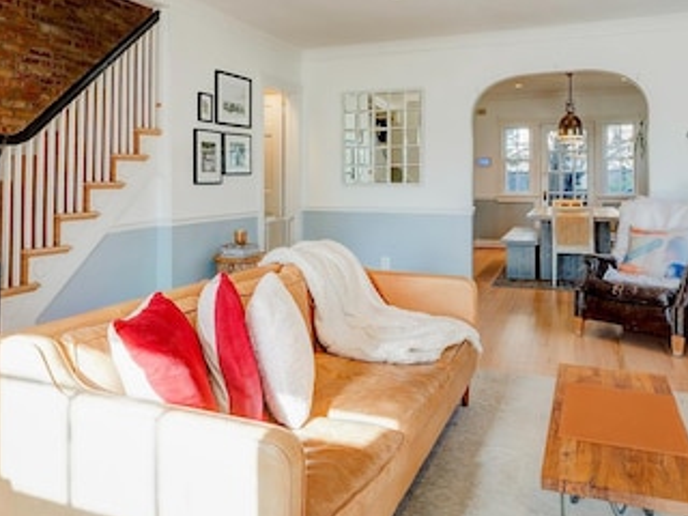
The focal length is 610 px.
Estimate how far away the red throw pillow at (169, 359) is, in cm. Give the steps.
Edges: (156, 293), (191, 408)
True size: about 31.7 cm
Size in pixels = sqrt((191 - 156)^2 + (408 - 293)^2) = 120 px
Distance from the camera = focal length * true size / size in pixels = 610 * 31.7 / 120 = 161.1 cm
